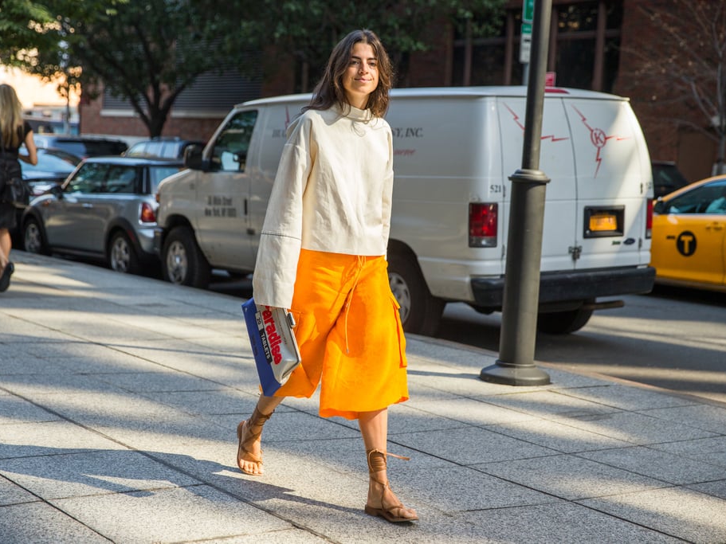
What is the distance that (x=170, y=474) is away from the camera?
4314 mm

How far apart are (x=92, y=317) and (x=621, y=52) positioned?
17.6 m

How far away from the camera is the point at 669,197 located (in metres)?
12.6

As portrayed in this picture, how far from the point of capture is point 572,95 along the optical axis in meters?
8.65

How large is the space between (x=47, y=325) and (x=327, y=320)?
4579mm

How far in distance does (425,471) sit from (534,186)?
265 cm

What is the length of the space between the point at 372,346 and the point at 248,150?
676cm

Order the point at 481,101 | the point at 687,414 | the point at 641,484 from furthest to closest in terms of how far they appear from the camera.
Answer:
the point at 481,101, the point at 687,414, the point at 641,484

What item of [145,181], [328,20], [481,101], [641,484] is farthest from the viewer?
[328,20]

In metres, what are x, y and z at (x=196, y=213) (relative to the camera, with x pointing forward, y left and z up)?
(11.15, 1.86, 0.65)

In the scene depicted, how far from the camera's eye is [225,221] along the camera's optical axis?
1075 centimetres

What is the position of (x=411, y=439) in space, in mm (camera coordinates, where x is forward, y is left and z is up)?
(5205, -252, -869)

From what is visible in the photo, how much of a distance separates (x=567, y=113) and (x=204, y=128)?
2796cm

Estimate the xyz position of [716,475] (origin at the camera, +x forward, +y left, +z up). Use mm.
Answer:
(4882, -1718, -987)

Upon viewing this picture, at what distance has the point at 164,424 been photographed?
5.17 m

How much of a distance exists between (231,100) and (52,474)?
30703mm

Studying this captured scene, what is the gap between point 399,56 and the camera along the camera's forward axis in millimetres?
24164

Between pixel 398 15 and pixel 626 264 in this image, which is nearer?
pixel 626 264

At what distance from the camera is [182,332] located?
8.13m

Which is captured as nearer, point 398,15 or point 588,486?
point 588,486

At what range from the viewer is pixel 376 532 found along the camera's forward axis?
3.79m

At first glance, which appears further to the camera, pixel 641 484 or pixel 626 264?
pixel 626 264

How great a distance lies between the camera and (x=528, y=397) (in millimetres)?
6415
